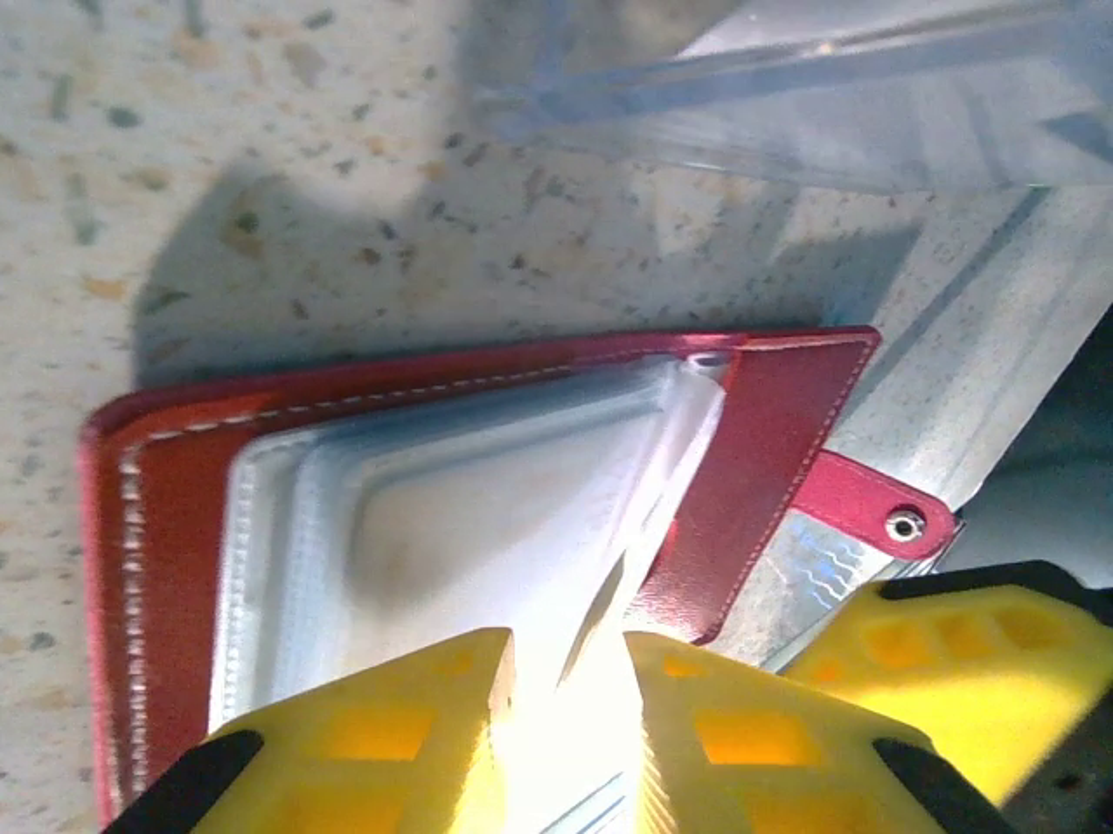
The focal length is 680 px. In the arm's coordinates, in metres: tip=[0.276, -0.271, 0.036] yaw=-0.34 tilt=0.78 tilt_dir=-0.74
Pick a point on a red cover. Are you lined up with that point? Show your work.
Red cover: at (160, 450)
Where the gripper would land if it went straight down: (495, 590)
Offset right in the picture ≈ -0.029 m
Offset up in the picture ≈ 0.045 m
Picture right, in the arm's axes = (cos(yaw), sin(yaw)) = (cos(-0.34), sin(-0.34)) = (0.943, -0.333)
Picture up, in the arm's axes = (-sin(yaw), cos(yaw)) = (0.333, 0.943)
Move = offset right × picture right + offset up × picture up = -0.029 × (0.943, -0.333) + 0.045 × (0.333, 0.943) = (-0.012, 0.052) m
Goal = tip + move = (0.276, -0.271) + (-0.012, 0.052) = (0.264, -0.219) m
Length of the move = √((-0.012)² + 0.052²) = 0.053 m
Lined up (within 0.02 m)? 0.053 ≥ 0.02, so no
